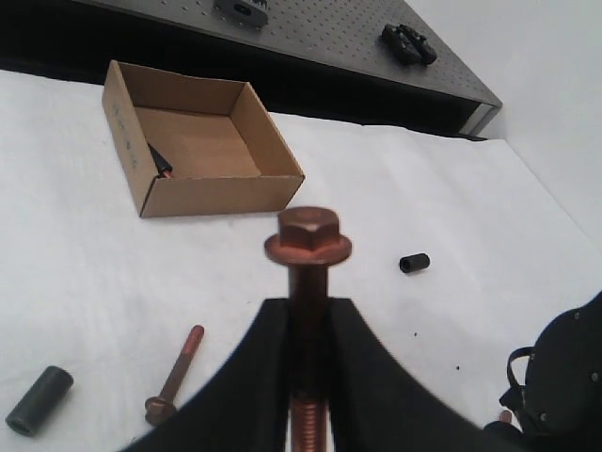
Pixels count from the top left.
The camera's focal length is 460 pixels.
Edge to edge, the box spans 16 centimetres.
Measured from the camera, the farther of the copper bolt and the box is the box.
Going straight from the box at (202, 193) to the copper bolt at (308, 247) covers 31 centimetres.
